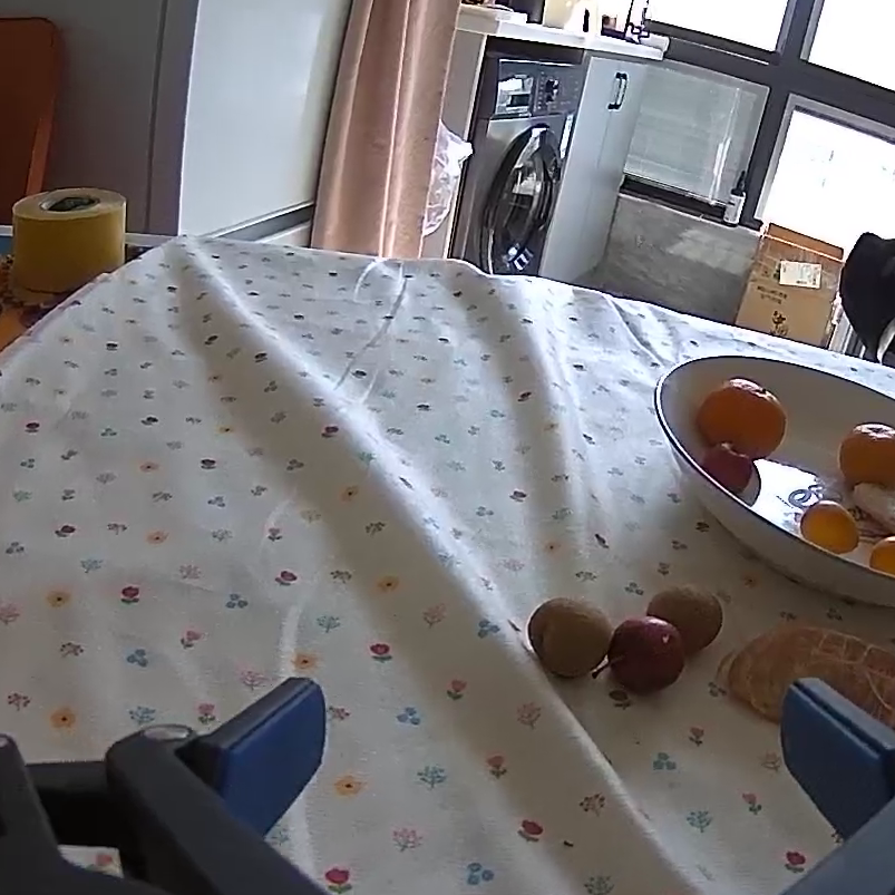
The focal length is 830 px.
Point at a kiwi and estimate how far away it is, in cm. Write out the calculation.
Pixel: (687, 606)
Edges: (666, 590), (715, 639)
Size in pixels = √((715 − 666)² + (639 − 590)²) = 69 px
Real size ≈ 2.6 cm
Depth = focal length × real size / size in pixels = 830 × 2.6 / 69 = 31.3 cm
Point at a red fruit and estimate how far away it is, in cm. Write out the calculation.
Pixel: (643, 647)
Edges: (607, 662), (683, 647)
Size in pixels = √((683 − 607)² + (662 − 647)²) = 77 px
Real size ≈ 2.6 cm
Depth = focal length × real size / size in pixels = 830 × 2.6 / 77 = 28.0 cm
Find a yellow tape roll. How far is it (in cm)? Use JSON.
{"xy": [74, 230], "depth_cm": 44.1}
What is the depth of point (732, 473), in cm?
38.8
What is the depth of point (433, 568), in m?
0.297
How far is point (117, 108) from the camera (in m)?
0.881
